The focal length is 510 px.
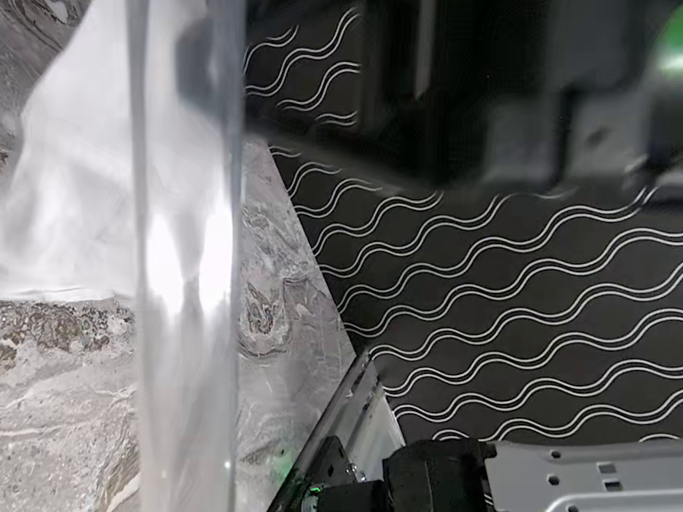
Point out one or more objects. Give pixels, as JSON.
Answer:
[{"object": "clear test tube", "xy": [186, 270]}, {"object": "white tissue", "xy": [75, 190]}]

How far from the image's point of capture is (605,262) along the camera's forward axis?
0.633m

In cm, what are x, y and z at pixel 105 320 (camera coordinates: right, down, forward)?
(-14.9, 3.7, 29.9)

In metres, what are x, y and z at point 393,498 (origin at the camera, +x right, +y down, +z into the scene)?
(0.036, 0.170, 0.395)

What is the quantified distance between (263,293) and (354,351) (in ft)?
0.681

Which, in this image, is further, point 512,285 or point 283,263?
point 512,285

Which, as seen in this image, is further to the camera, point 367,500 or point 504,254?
point 504,254

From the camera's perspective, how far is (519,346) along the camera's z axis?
0.672 metres

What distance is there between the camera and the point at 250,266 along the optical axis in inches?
19.99

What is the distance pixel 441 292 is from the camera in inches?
26.95

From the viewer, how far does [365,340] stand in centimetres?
72.1

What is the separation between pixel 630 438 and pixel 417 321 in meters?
0.244

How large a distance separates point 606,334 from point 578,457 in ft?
0.952

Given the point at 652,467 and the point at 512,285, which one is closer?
the point at 652,467

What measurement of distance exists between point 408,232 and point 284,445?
0.319 meters

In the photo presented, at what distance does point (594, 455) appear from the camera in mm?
383

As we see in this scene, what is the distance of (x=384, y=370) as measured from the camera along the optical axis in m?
0.723

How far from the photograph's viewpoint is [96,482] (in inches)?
9.84
